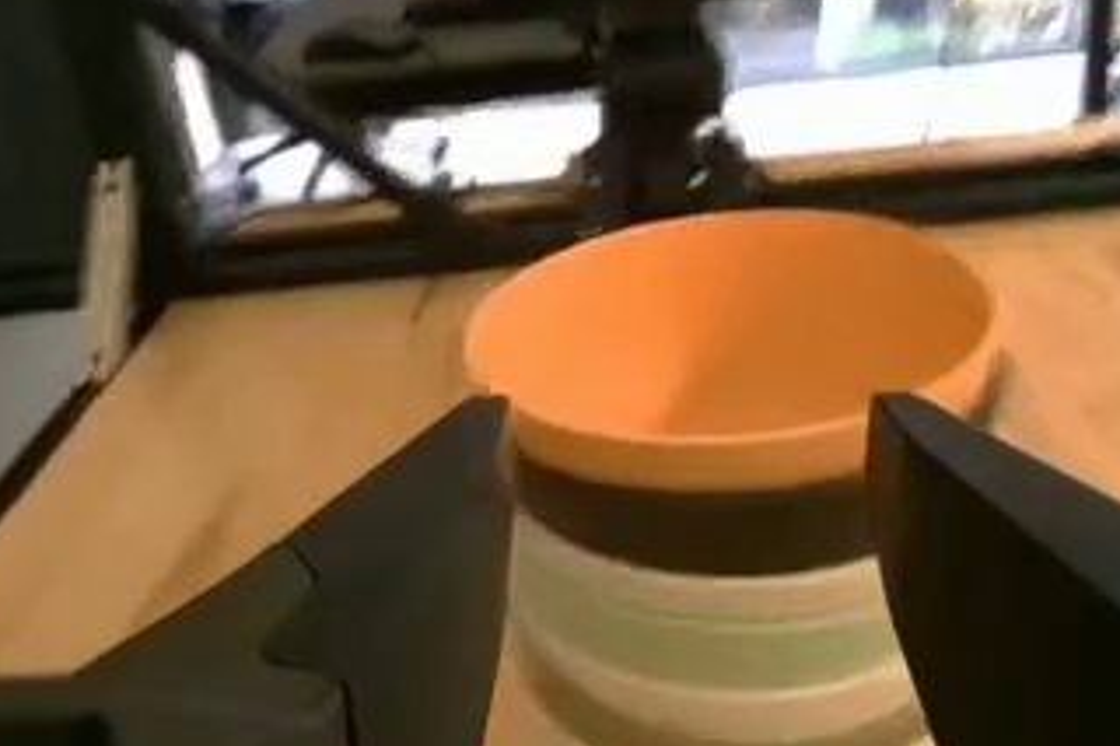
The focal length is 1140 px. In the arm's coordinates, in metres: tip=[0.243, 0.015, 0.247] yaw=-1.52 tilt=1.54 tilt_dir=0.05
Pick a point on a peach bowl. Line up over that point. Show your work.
Peach bowl: pixel (733, 373)
Where the gripper would land: below the image
Offset right in the image ≈ 0.024 m
Offset up in the image ≈ 0.246 m
Image right, in the arm's axes = (cos(yaw), sin(yaw)) = (cos(-1.52), sin(-1.52)) = (0.051, -0.999)
Image up, in the arm's axes = (-sin(yaw), cos(yaw)) = (0.999, 0.051)
Move = offset right × image right + offset up × image up = 0.024 × (0.051, -0.999) + 0.246 × (0.999, 0.051) = (0.247, -0.011) m
Goal = tip + move = (0.243, 0.015) + (0.247, -0.011) = (0.490, 0.004) m
Length of the move = √(0.247² + (-0.011)²) = 0.247 m
Lined up before the move (within 0.02 m)? 0.247 ≥ 0.02, so no
